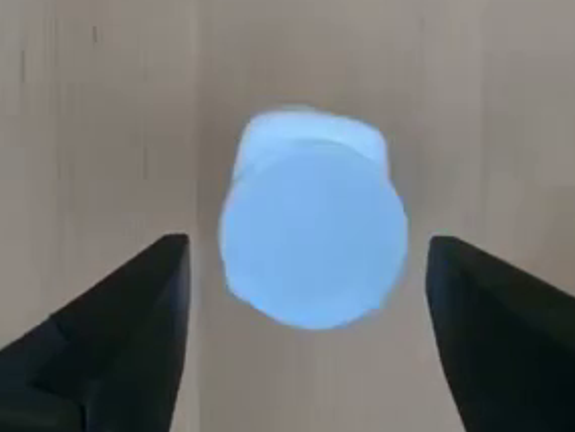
Looking at the picture, what's the actual width of the white medicine bottle? Reply in plain English.
Something like 38 mm.
What distance separates the white medicine bottle from the camera? Reply in plain English.
It's 134 mm away.
